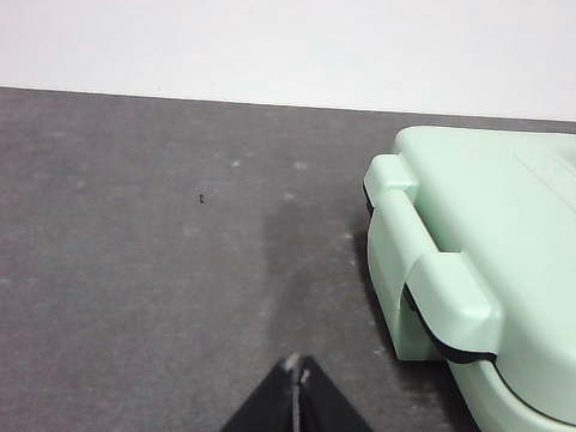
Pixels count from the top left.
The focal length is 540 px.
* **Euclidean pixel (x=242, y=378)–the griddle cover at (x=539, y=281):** 154 millimeters
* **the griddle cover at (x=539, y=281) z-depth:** 228 millimeters
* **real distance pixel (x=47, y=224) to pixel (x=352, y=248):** 227 millimeters
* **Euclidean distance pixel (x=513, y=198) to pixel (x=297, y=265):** 152 millimeters
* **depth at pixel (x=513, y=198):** 299 millimeters
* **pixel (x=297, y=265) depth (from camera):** 385 millimeters
